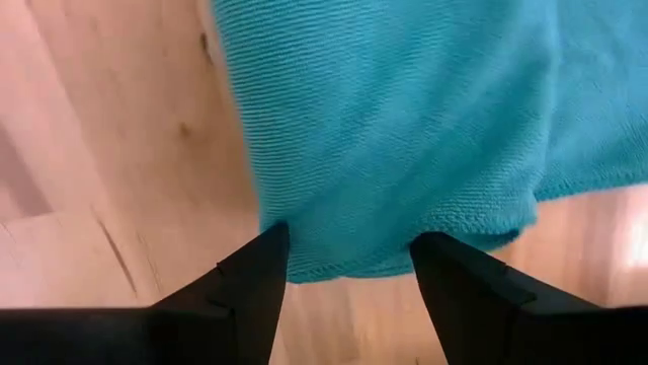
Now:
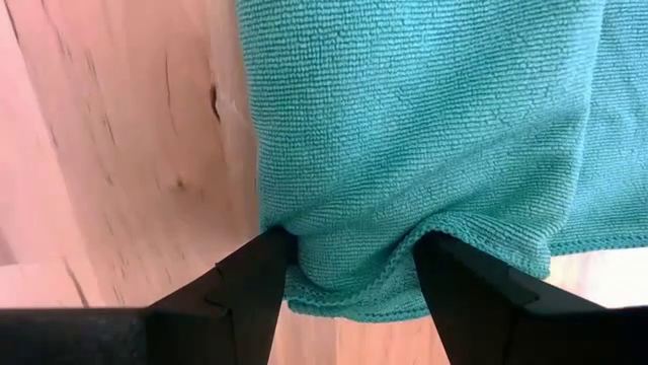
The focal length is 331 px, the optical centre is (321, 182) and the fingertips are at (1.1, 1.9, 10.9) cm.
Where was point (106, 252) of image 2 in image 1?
[129, 204]
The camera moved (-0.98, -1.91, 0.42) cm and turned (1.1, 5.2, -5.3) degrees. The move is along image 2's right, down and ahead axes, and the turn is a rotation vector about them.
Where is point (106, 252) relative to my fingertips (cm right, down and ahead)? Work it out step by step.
Same point in image 1: (129, 204)
Lens distortion: small
Corrected for the turn = (129, 204) rotated by (-1.1, -5.2, 5.3) degrees = (85, 192)
Parallax in y = 192 − 252 = -60 px
Pixels from centre = 192 − 182 = 10 px
Depth = (focal length × move down − pixels from centre × move ahead) / parallax = (331 × (-1.91) − 10 × 0.42) / (-60) = (-632.21 − 4.2) / (-60) = -636.41 / (-60) = 10.6 cm
Right of the camera = (x − centre x) × depth / focal length = (106 − 321) × 10.6 / 331 = -6.9 cm
Down from the camera = (y − centre y) × depth / focal length = (252 − 182) × 10.6 / 331 = 2.2 cm
From the fingertips = (right, down, depth) − fingertips = (-6.9, 2.2, 10.6) − (1.1, 1.9, 10.9) = (-8.0, 0.3, -0.3) cm
Is that point where the fingertips would close? no
